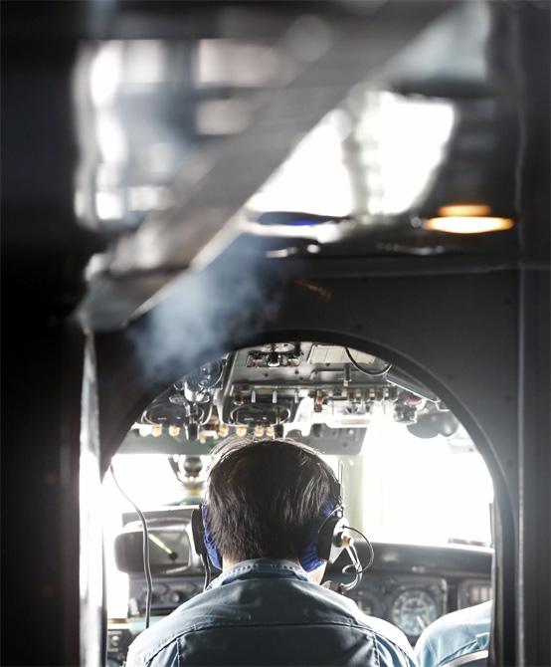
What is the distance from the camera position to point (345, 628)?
2.31 meters

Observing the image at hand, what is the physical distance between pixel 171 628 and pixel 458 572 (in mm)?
3334

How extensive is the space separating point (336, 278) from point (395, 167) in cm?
66

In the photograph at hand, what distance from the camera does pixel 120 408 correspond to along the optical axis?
7.04 ft

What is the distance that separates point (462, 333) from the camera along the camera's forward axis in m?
2.14

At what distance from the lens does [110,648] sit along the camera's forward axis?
4926mm

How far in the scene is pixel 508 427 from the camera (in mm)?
2082

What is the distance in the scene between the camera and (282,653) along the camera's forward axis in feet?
7.42

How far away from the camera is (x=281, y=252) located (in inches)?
80.1

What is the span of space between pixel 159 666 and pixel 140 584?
3.28m

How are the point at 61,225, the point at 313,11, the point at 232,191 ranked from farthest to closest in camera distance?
the point at 61,225, the point at 232,191, the point at 313,11

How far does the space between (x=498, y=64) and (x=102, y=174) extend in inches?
23.4

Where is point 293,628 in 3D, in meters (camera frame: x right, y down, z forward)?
(0.04, 0.72, 2.30)

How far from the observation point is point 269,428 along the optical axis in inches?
184

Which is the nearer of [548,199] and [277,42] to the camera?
[277,42]

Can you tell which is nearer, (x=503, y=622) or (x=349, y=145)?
(x=349, y=145)

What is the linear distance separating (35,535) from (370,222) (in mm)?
884

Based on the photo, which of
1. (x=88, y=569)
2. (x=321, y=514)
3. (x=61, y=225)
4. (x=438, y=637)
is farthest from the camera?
(x=438, y=637)

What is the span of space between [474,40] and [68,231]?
2.63ft

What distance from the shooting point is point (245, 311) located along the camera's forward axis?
218cm

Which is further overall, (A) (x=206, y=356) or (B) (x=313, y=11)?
(A) (x=206, y=356)

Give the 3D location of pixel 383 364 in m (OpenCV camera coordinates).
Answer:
(0.37, 0.11, 3.22)

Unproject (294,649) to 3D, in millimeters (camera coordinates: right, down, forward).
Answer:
(47, 758, 2270)
